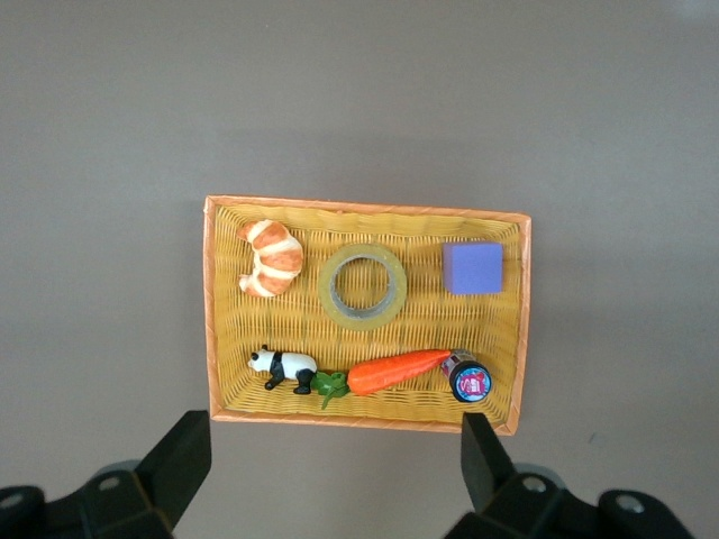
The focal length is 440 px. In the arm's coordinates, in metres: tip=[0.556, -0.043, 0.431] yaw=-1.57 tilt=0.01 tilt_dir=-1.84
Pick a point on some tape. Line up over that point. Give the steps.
Tape: at (353, 319)
Going straight down, the gripper lands at: (352, 290)
Gap right in the picture ≈ 0.001 m
Gap up in the picture ≈ -0.030 m
Picture right, in the arm's axes = (cos(yaw), sin(yaw)) = (cos(-1.57), sin(-1.57)) = (0.001, -1.000)
Picture up, in the arm's axes = (-sin(yaw), cos(yaw)) = (1.000, 0.001)
Move = gap right × picture right + gap up × picture up = 0.001 × (0.001, -1.000) + (-0.030) × (1.000, 0.001) = (-0.030, -0.001) m
Goal = tip + move = (0.556, -0.043) + (-0.030, -0.001) = (0.526, -0.044) m
Length of the move = √((-0.030)² + (-0.001)²) = 0.030 m
Lined up before the move (within 0.02 m)? 0.030 ≥ 0.02, so no
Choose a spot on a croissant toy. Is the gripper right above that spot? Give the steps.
Croissant toy: at (278, 252)
Going straight down, the gripper lands at: (352, 290)
Gap right in the picture ≈ -0.090 m
Gap up in the picture ≈ 0.057 m
Picture right, in the arm's axes = (cos(yaw), sin(yaw)) = (cos(-1.57), sin(-1.57)) = (0.001, -1.000)
Picture up, in the arm's axes = (-sin(yaw), cos(yaw)) = (1.000, 0.001)
Move = gap right × picture right + gap up × picture up = -0.090 × (0.001, -1.000) + 0.057 × (1.000, 0.001) = (0.057, 0.090) m
Goal = tip + move = (0.556, -0.043) + (0.057, 0.090) = (0.613, 0.047) m
Length of the move = √(0.057² + 0.090²) = 0.107 m
Lined up (within 0.02 m)? 0.107 ≥ 0.02, so no
